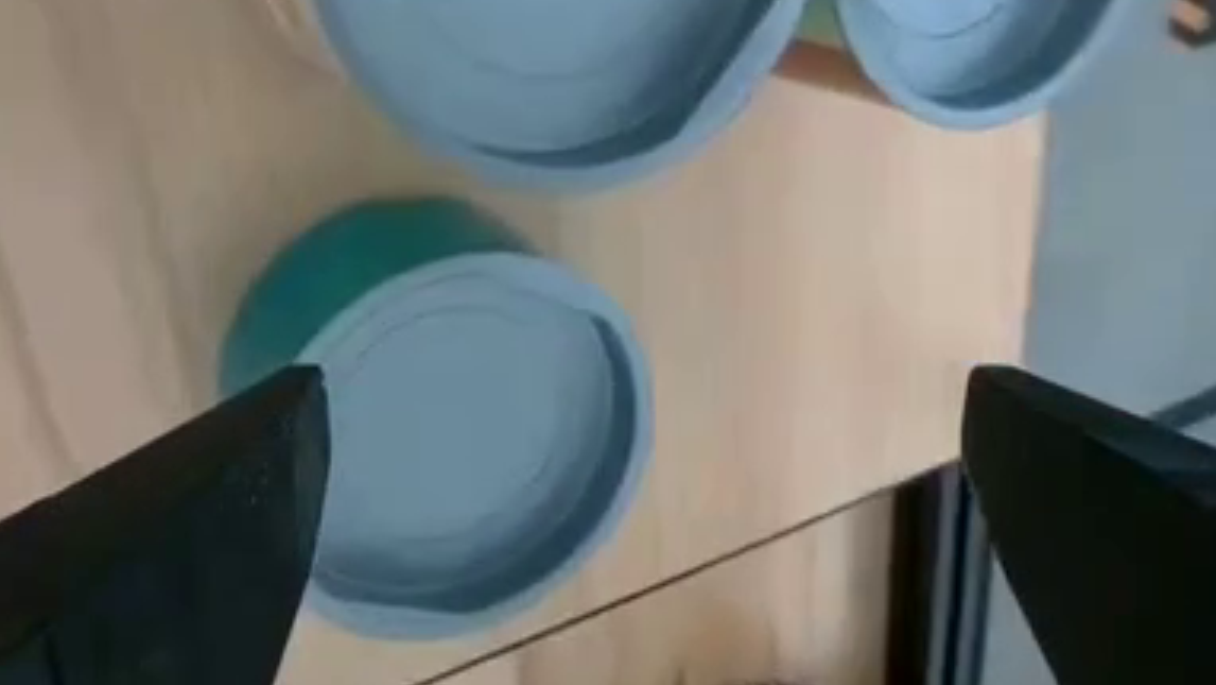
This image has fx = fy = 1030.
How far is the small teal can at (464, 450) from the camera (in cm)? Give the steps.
Real size: about 7.2 cm
Opposite edges: (365, 204), (527, 606)
Size in pixels = sqrt((527 - 365)^2 + (606 - 204)^2) = 433 px
Distance = focal length * real size / size in pixels = 1030 * 7.2 / 433 = 17.1 cm
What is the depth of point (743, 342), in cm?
22.2
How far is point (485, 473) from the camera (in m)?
0.168
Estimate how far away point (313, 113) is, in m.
0.167
